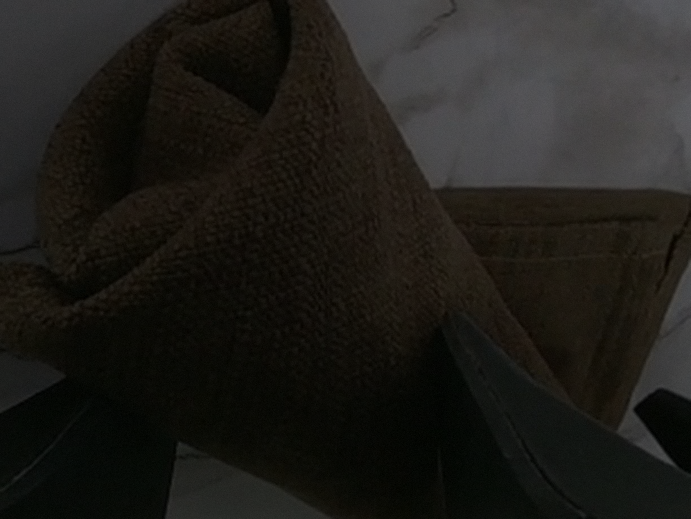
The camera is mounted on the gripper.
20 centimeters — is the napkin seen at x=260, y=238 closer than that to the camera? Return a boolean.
True
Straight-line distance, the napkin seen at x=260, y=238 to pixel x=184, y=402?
2.5 centimeters
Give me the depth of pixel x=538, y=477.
8.2 centimeters
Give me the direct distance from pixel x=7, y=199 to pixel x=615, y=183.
13.2 centimeters
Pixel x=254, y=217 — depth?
11.6 centimeters
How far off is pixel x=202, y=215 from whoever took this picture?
11.5 centimeters
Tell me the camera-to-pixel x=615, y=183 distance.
20.0 centimeters
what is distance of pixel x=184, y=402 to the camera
12.1 centimeters
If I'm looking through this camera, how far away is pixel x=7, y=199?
12.9 centimeters
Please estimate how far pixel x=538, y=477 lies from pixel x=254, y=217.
5.2 centimeters
